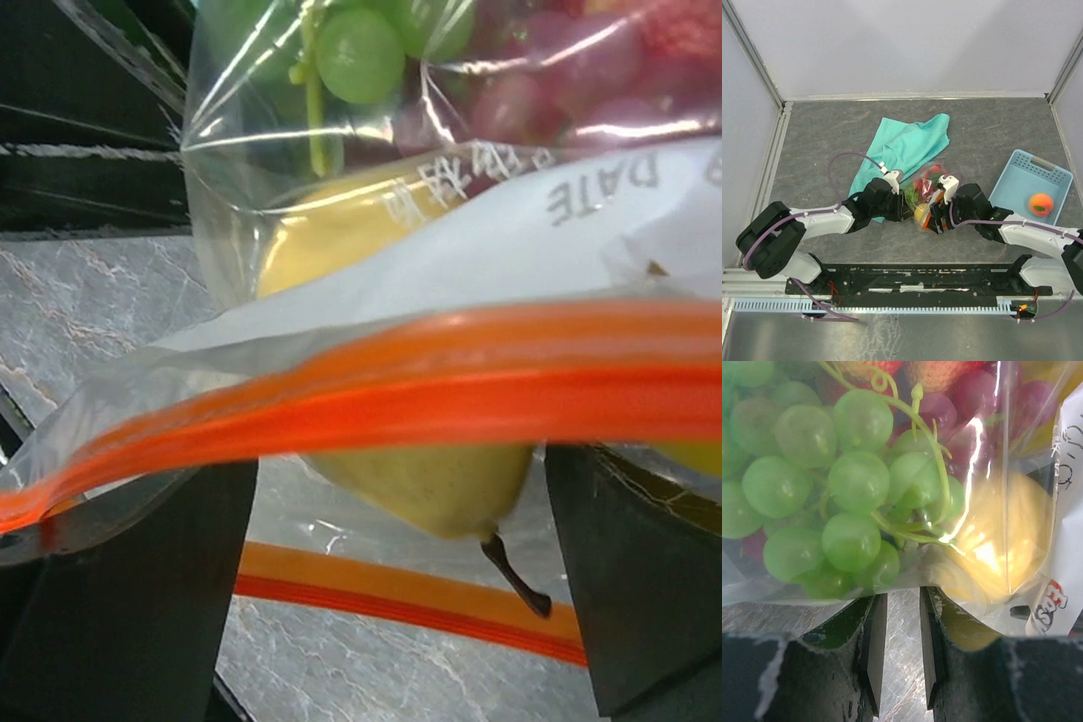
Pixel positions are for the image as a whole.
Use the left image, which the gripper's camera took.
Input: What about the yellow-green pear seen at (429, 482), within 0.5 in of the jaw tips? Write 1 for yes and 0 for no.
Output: 0
